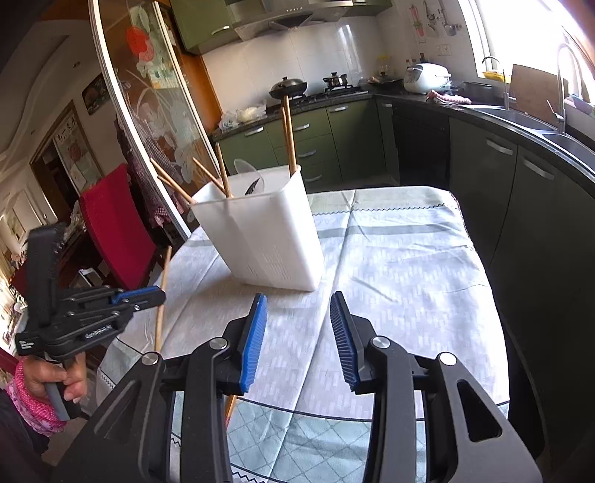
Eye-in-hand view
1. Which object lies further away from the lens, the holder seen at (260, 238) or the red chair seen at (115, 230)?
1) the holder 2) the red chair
2
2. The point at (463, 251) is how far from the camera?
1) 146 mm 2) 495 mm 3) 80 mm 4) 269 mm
4
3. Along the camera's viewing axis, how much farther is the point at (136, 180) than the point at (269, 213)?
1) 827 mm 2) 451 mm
1
